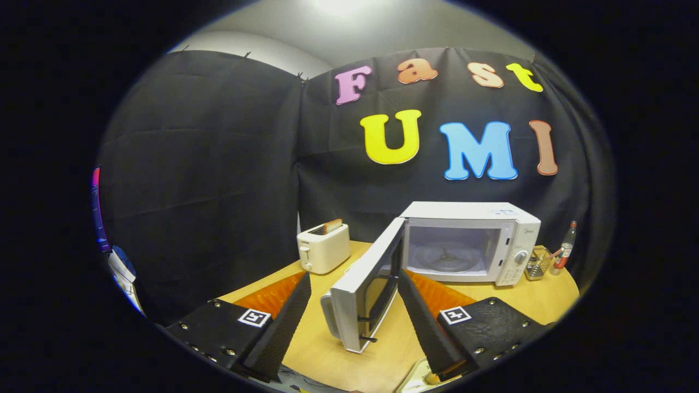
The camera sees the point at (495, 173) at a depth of 58 centimetres.
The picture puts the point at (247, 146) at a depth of 74 centimetres.
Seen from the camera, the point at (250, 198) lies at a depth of 78 centimetres.
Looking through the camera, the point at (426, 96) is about 67 centimetres away.
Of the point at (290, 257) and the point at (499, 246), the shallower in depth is the point at (499, 246).
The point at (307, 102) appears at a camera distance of 97 centimetres.
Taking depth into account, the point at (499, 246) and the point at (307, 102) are 129 centimetres apart.
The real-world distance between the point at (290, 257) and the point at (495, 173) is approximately 119 centimetres.
